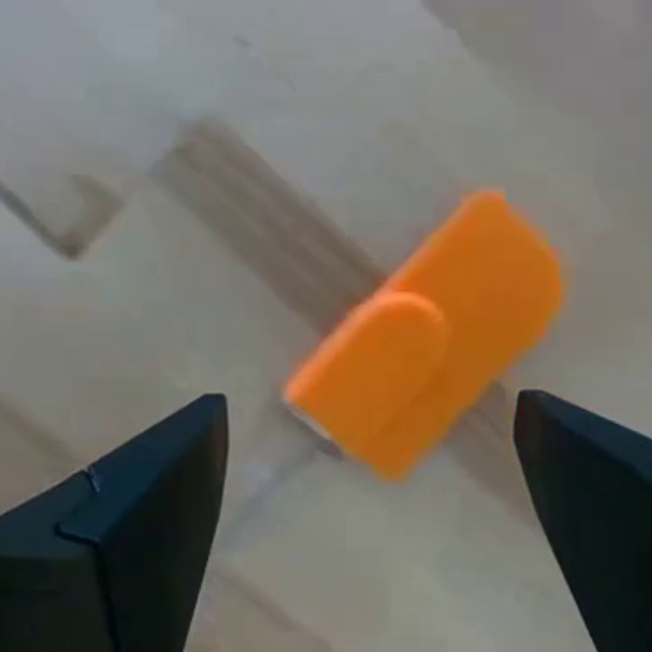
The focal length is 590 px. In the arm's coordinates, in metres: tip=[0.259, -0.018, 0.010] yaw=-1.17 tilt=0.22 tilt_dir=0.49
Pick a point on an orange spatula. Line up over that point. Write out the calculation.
Orange spatula: pixel (426, 341)
Going straight down, the gripper lands at: (379, 399)
Error right in the picture ≈ 0.010 m
Error up in the picture ≈ 0.012 m
Picture right, in the arm's axes = (cos(yaw), sin(yaw)) = (cos(-1.17), sin(-1.17)) = (0.390, -0.921)
Picture up, in the arm's axes = (-sin(yaw), cos(yaw)) = (0.921, 0.390)
Move = error right × picture right + error up × picture up = 0.010 × (0.390, -0.921) + 0.012 × (0.921, 0.390) = (0.015, -0.005) m
Goal = tip + move = (0.259, -0.018) + (0.015, -0.005) = (0.274, -0.023) m
Length of the move = √(0.015² + (-0.005)²) = 0.016 m
Lined up to begin with (within 0.02 m)? 0.016 < 0.02, so yes
